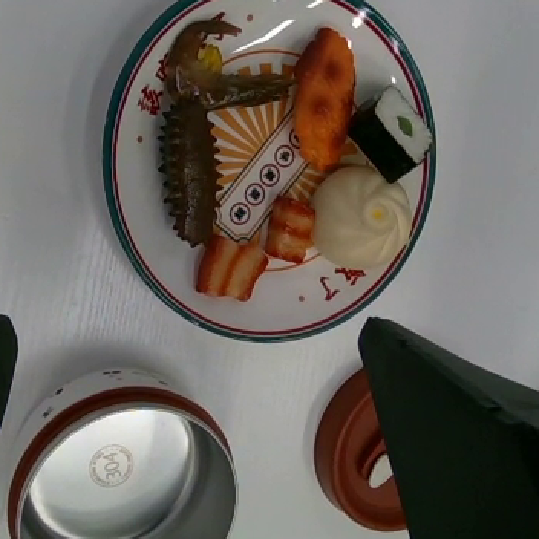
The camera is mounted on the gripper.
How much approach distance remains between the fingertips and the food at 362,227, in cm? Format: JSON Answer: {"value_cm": 13.8}
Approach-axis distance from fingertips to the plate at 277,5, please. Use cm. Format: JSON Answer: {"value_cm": 22.6}
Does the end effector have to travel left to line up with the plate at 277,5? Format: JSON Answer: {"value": false}
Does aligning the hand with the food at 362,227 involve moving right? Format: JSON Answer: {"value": true}
